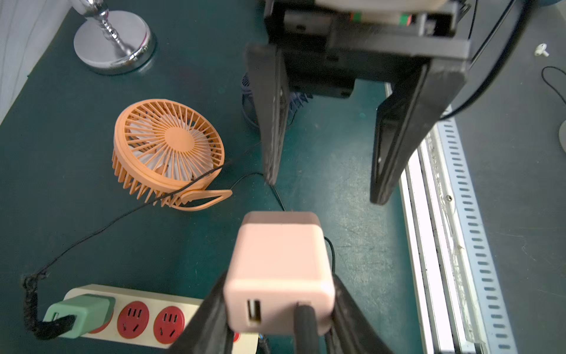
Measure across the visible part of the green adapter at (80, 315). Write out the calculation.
Physical size ≈ 4.1 cm
Edge pixels: (74, 297), (87, 332)
Size in the image = √((87 - 74)² + (332 - 297)²) = 37 px
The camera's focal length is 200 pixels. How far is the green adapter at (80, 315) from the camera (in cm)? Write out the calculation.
Depth = focal length × physical size / size in the image = 200 × 4.1 / 37 = 22.2 cm
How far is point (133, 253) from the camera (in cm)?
29.1
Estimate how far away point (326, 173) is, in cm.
34.8
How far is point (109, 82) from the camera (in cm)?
37.9
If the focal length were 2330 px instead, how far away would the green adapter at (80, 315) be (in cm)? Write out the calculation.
Depth = focal length × physical size / size in the image = 2330 × 4.1 / 37 = 258.2 cm
